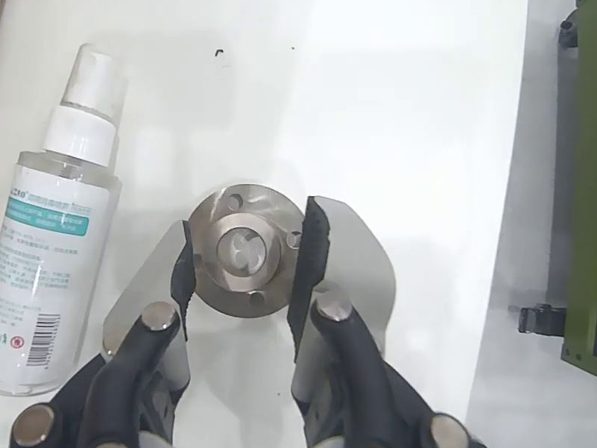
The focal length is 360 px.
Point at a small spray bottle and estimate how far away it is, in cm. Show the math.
Position in the image: (65, 189)
Endpoints: (14, 394), (100, 51)
Size in pixels = sqrt((100 - 14)**2 + (394 - 51)**2) = 354 px
Physical size ~ 14.0 cm
Distance from the camera = focal length * physical size / size in pixels = 360 * 14.0 / 354 = 14.2 cm
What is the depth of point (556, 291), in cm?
70.0
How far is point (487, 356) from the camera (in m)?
0.724
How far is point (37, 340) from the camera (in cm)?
13.6
